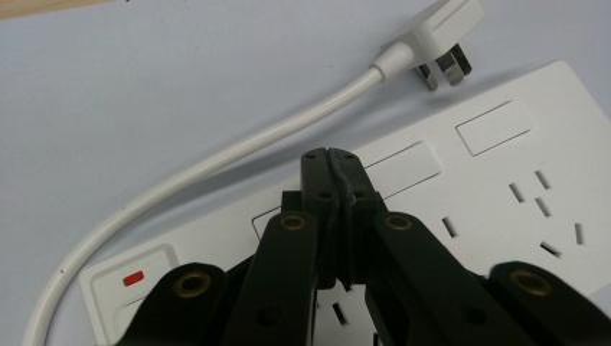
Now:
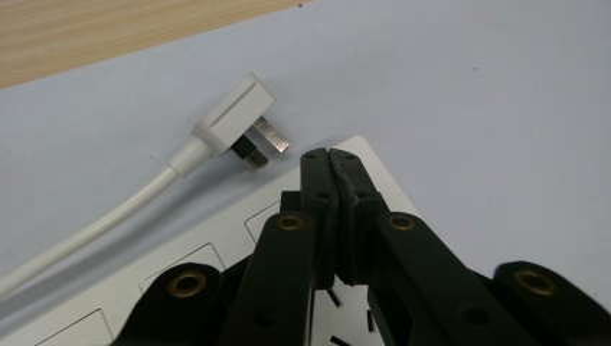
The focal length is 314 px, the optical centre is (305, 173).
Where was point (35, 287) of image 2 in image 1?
[230, 170]
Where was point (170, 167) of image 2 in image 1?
[377, 69]
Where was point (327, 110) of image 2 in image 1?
[502, 44]
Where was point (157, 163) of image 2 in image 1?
[338, 73]
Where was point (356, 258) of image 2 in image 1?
on the gripper
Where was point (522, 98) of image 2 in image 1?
out of view
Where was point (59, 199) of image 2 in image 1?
[247, 95]
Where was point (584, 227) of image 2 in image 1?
out of view
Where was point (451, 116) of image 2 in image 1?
out of view
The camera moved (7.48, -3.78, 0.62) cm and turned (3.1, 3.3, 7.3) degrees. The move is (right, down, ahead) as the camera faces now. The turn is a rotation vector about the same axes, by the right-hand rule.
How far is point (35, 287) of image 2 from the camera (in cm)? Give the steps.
Same point in image 1: (230, 170)
Lens distortion: small
Corrected for the turn = (230, 170) rotated by (-3.1, -3.3, -7.3) degrees = (212, 198)
Disparity in x = 212 - 35 = 177 px
Pixels from centre = 212 - 305 = -93 px
Depth = (focal length * move right - pixels from centre * move ahead) / disparity = (314 * 7.48 - (-93) * 0.62) / 177 = (2348.72 - (-57.66)) / 177 = 2406.38 / 177 = 13.6 cm
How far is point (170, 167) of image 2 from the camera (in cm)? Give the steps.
Same point in image 1: (377, 69)
Lens distortion: small
Corrected for the turn = (377, 69) rotated by (-3.1, -3.3, -7.3) degrees = (345, 82)
Disparity in x = 345 - 170 = 175 px
Pixels from centre = 345 - 305 = 40 px
Depth = (focal length * move right - pixels from centre * move ahead) / disparity = (314 * 7.48 - 40 * 0.62) / 175 = (2348.72 - 24.8) / 175 = 2323.92 / 175 = 13.3 cm
